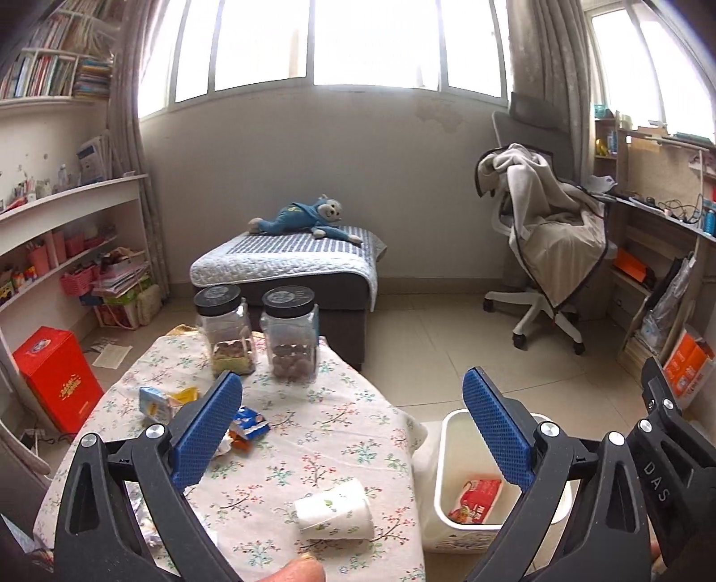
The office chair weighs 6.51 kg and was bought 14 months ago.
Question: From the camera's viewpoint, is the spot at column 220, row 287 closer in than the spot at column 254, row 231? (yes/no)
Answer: yes

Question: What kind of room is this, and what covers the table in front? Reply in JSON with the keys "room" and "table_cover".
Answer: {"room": "bedroom or study", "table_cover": "white cloth with a floral pattern"}

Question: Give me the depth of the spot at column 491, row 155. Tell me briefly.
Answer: 0.947 metres from the camera.

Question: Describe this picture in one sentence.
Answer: Two black gripper arms with blue pads reach toward a cloth-covered table holding jars, wrappers and a cup, beside a white bin in a bright room with a bed, shelves and an office chair.

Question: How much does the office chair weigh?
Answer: The office chair weighs 6.51 kg.

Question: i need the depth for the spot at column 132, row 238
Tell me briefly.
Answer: Around 1.110 metres.

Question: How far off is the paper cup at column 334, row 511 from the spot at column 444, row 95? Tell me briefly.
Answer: Best guess: 1.502 metres.

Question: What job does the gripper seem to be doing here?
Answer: It seems to be clearing rubbish off the table into the bin.

